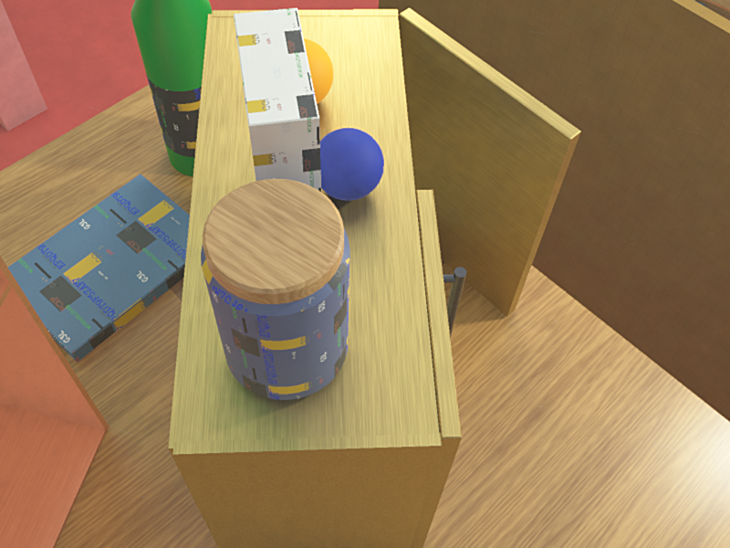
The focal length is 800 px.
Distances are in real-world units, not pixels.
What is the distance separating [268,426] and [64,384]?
319 mm

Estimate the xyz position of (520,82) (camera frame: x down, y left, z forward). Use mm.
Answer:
(-309, -252, 1290)

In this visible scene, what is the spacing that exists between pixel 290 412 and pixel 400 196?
204 millimetres

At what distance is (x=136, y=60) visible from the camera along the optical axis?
2435mm

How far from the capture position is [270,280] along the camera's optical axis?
0.435 metres

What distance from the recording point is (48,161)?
106.2cm

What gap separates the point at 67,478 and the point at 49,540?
0.063 metres

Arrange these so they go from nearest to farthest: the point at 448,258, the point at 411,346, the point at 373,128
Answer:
the point at 411,346 < the point at 373,128 < the point at 448,258

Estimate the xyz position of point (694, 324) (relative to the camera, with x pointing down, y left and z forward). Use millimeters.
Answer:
(84, -548, 1324)

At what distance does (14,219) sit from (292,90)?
66.8cm

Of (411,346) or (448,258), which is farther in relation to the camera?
(448,258)

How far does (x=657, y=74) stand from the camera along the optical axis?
1081 mm

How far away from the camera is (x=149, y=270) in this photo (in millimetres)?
946

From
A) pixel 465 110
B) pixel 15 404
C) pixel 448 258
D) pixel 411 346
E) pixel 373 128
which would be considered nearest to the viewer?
pixel 411 346

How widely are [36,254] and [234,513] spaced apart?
0.476 m

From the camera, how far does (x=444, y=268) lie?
98.8 centimetres

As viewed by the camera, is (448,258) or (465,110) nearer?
(465,110)

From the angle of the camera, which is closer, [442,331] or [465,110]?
[442,331]

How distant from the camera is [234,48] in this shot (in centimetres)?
73.6

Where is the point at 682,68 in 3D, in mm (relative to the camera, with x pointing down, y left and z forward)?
(-270, -416, 1046)

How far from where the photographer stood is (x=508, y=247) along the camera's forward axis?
85.9 cm

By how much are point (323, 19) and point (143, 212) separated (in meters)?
0.370

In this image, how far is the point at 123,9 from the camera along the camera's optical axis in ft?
8.396
